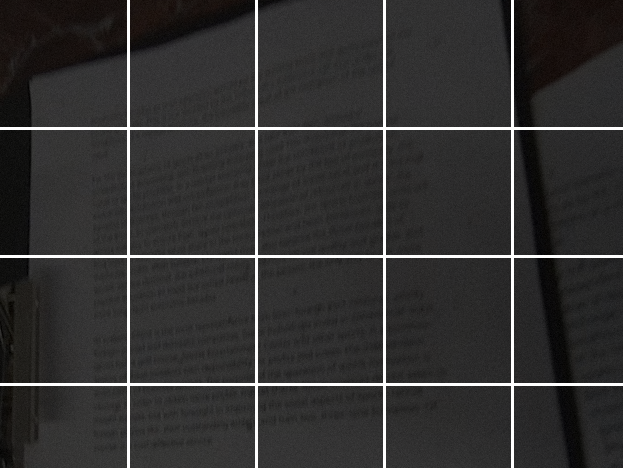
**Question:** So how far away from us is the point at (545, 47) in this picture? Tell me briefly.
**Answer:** Its depth is about 10.3 in.

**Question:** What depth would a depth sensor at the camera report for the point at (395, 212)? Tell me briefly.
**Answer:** I'd estimate 9.9 in.

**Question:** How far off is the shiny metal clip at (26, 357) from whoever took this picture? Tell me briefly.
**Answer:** 10.0 in or so.

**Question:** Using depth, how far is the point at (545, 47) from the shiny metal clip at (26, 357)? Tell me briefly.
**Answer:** It's about 9.2 in.

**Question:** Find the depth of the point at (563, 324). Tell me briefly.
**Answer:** The camera is 8.8 in from the point at (563, 324).

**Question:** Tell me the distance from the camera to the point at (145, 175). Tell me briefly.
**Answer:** The point at (145, 175) sits about 11.3 in away.

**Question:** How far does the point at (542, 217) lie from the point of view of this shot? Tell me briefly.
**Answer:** I'd say 9.4 in.

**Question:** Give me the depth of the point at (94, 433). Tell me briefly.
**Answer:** Estimated at 9.9 in.

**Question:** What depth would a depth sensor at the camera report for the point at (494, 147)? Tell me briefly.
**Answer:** It's 9.9 in away.

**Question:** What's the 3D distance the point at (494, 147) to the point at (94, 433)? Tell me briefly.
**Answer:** Straight line: 7.5 in.

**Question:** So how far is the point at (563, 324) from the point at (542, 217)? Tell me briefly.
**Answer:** About 1.4 in apart.

